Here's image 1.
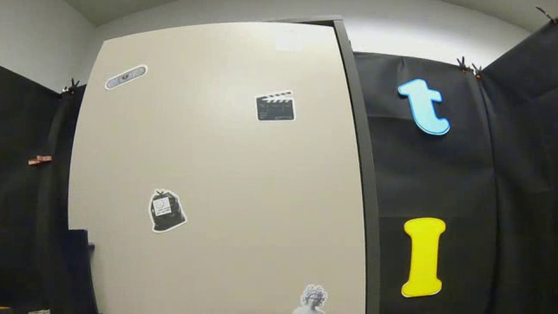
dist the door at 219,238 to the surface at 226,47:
28.1 cm
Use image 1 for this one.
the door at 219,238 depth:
27.3 cm
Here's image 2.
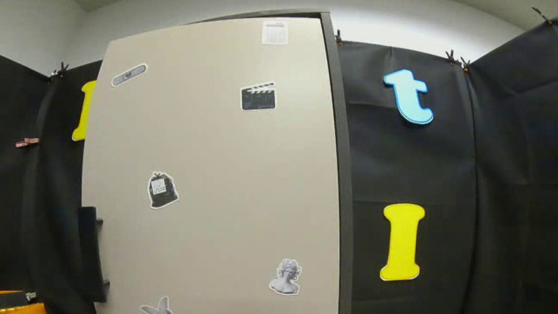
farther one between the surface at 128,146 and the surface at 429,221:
The surface at 429,221
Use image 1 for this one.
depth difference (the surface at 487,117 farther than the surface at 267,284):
61.6 cm
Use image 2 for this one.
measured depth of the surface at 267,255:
29.8 cm
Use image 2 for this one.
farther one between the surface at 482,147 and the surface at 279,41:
The surface at 482,147
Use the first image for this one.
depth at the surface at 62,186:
83.3 cm
